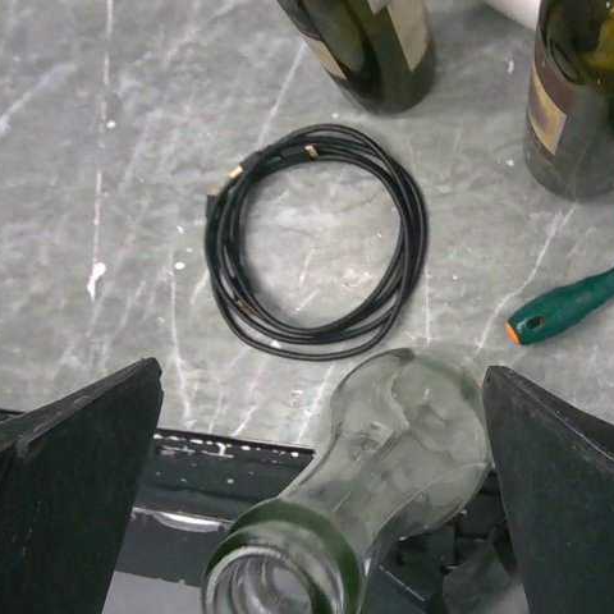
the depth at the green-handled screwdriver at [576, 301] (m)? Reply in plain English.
The depth is 0.348 m.

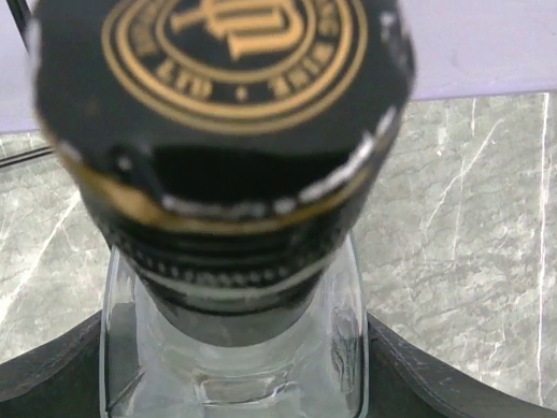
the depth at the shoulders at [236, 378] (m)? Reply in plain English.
The depth is 0.130 m.

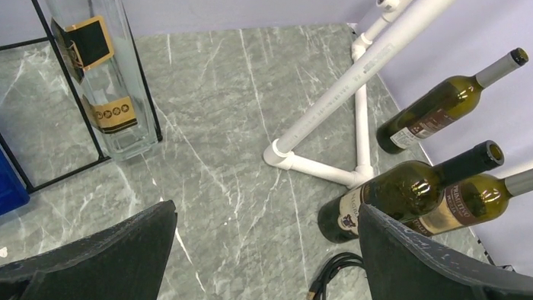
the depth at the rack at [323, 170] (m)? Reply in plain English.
The depth is 0.577 m.

